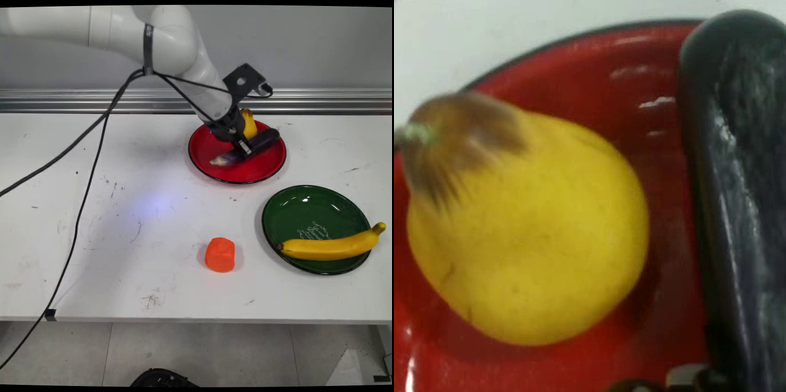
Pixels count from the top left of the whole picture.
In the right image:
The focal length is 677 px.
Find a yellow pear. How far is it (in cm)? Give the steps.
Location: (523, 237)
Edge pixels: (418, 108), (612, 311)
Apparent size = sqrt((612 - 418)**2 + (311 - 108)**2) = 281 px
True size ~ 8.4 cm
Depth = focal length * true size / apparent size = 677 * 8.4 / 281 = 20.2 cm
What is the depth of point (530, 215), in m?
0.191
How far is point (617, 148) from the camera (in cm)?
25.5
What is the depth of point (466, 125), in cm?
18.4
